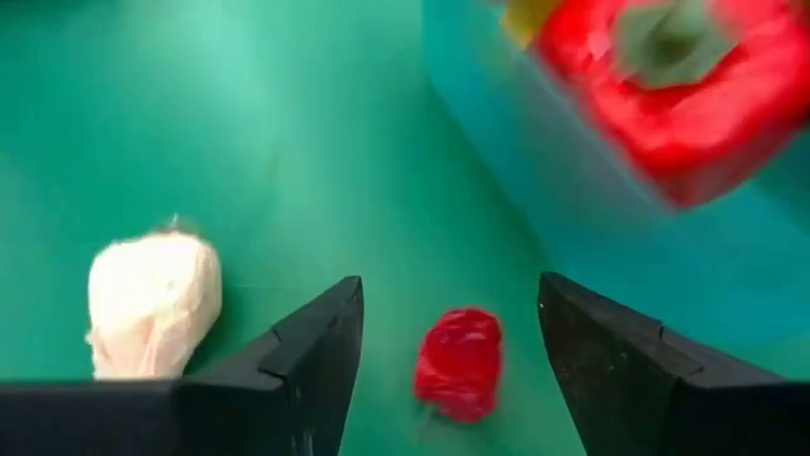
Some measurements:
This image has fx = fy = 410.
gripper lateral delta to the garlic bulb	0.089 m left
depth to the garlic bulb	0.128 m
